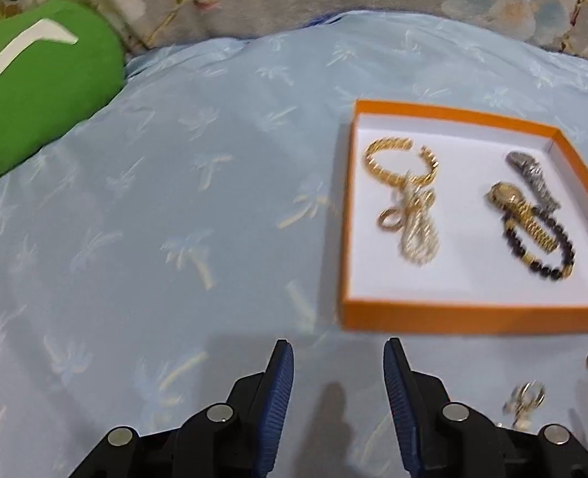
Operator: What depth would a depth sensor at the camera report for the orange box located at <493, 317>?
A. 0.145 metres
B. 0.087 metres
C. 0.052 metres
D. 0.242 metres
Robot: A
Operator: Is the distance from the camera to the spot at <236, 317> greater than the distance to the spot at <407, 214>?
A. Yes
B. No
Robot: B
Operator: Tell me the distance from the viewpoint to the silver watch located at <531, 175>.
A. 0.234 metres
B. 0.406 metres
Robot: A
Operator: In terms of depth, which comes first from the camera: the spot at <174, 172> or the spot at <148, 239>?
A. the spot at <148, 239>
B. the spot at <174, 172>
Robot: A
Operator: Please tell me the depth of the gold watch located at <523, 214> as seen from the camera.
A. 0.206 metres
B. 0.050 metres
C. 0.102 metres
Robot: A
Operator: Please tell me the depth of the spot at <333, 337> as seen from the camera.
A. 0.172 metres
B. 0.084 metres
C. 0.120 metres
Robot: A
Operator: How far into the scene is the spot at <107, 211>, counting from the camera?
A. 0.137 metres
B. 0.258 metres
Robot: B
